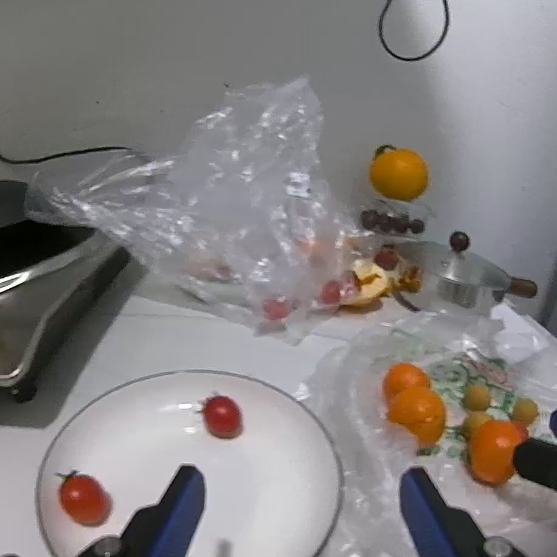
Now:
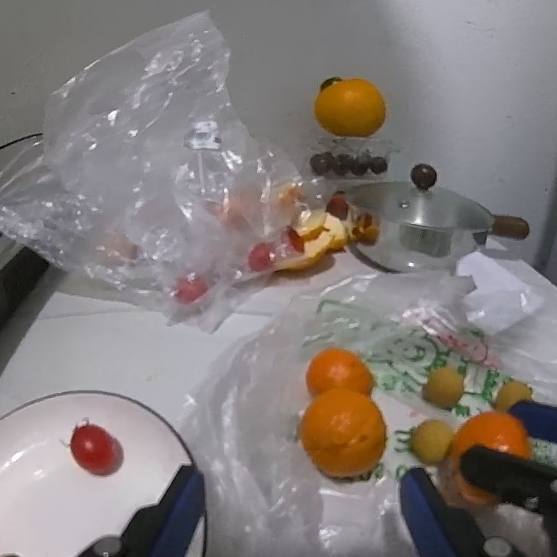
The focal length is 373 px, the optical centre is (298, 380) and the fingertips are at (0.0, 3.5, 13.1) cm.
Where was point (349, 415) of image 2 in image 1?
[427, 401]
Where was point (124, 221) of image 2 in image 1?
[224, 243]
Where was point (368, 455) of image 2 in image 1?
[435, 433]
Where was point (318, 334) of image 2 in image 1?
[386, 354]
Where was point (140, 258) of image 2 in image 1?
[231, 277]
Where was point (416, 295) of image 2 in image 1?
[461, 331]
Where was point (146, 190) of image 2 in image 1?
[249, 221]
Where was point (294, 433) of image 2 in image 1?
[379, 418]
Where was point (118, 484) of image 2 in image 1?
[241, 447]
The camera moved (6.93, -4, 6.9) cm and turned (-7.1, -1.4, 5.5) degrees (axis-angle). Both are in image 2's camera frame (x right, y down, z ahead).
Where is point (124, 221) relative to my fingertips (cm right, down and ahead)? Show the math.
Same point in image 1: (224, 243)
Lens distortion: too large to triangulate
Estimated depth: about 27.3 cm
Right of the camera: about -14.9 cm
Down from the camera: about -13.6 cm
Offset = (right, down, depth) - fingertips = (-14.9, -13.6, 27.3) - (0.0, 3.5, 13.1) = (-14.9, -17.1, 14.2) cm
Would the fingertips close on that exact spot? no
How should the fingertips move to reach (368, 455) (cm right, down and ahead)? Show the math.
Same point in image 1: (435, 433)
Lens distortion: small
Corrected for the turn = (435, 433) rotated by (7.1, 1.4, -5.5) degrees = (447, 373)
Disparity in y = 373 - 455 = -82 px
Pixels from centre = 373 - 380 = -7 px
Depth = (focal length * move down - pixels from centre * move ahead) / disparity = (373 * (-4) - (-7) * 6.9) / (-82) = (-1492 - (-48.3)) / (-82) = -1443.7 / (-82) = 17.6 cm
Right of the camera = (x - centre x) * depth / focal length = (368 - 298) * 17.6 / 373 = 3.3 cm
Down from the camera = (y - centre y) * depth / focal length = (455 - 380) * 17.6 / 373 = 3.5 cm
Offset = (right, down, depth) - fingertips = (3.3, 3.5, 17.6) - (0.0, 3.5, 13.1) = (3.3, 0.0, 4.5) cm
Would the fingertips close on that exact spot? no
